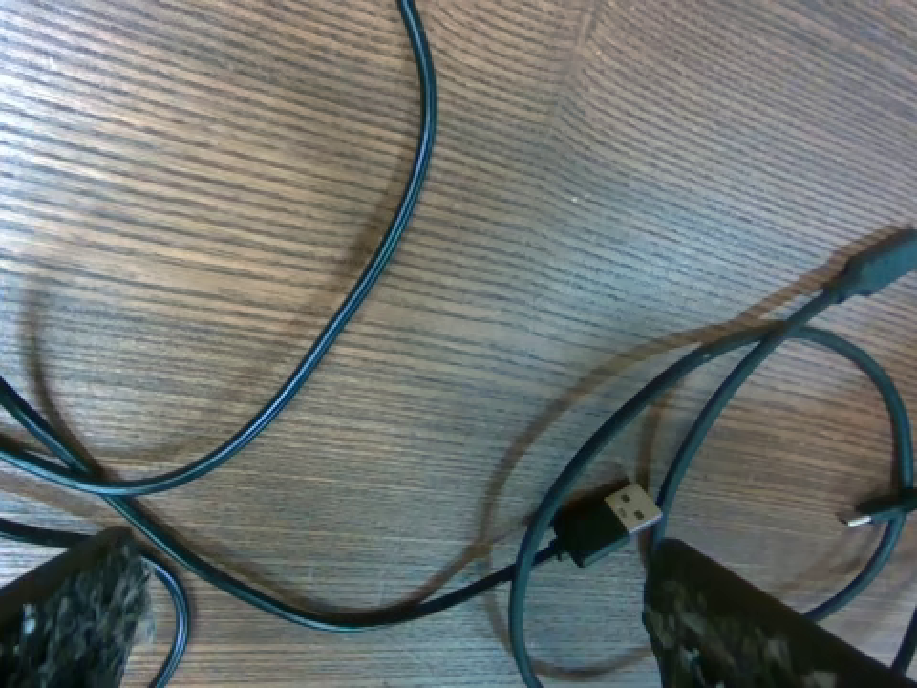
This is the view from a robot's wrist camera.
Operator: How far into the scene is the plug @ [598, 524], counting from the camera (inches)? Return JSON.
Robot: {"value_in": 7}
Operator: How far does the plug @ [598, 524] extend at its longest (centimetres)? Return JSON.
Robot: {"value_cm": 3}
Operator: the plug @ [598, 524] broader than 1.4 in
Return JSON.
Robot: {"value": false}
